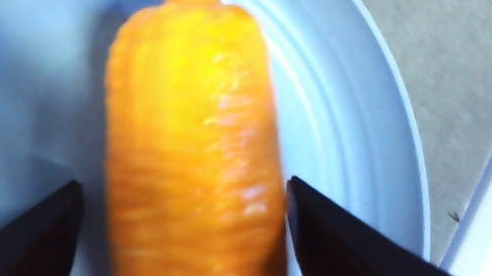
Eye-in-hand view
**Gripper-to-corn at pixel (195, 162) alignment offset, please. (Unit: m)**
0.001 right / 0.019 up

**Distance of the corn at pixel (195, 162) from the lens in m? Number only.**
0.102

